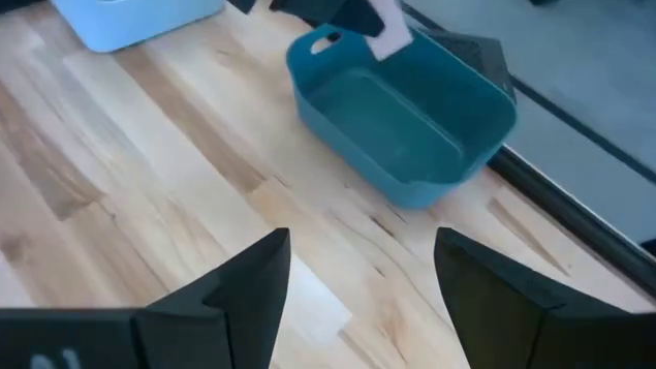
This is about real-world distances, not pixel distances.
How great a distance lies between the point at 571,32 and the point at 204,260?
2.594 m

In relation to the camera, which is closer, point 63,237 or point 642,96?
point 63,237

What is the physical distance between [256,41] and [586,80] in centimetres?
211.7

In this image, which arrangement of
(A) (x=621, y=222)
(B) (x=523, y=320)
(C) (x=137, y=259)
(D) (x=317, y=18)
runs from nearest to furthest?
(B) (x=523, y=320)
(D) (x=317, y=18)
(C) (x=137, y=259)
(A) (x=621, y=222)

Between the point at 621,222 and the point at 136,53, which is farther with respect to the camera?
the point at 621,222

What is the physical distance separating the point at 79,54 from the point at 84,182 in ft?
0.573

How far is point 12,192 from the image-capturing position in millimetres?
299

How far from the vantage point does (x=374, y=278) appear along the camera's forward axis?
306 millimetres

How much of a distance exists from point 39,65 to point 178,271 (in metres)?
0.292

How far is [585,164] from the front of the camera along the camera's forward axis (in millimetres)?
1527

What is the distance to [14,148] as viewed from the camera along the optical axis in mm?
319

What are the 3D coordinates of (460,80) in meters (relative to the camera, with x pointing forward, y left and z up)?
(0.341, -0.136, 0.107)

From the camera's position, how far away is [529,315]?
6.2 centimetres

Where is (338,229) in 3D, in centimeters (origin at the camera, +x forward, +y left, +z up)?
(32.4, -1.0, -4.4)

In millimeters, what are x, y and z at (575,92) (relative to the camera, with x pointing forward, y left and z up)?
(1777, -1337, 496)

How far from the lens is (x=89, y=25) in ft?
1.163

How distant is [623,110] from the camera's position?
1758 mm

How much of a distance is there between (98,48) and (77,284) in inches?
10.55

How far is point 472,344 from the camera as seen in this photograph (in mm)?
82

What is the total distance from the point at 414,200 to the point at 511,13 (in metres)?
2.309

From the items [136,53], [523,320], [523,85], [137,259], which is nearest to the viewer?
[523,320]

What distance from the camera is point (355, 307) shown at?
29.1 centimetres

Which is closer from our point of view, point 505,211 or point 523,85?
point 505,211
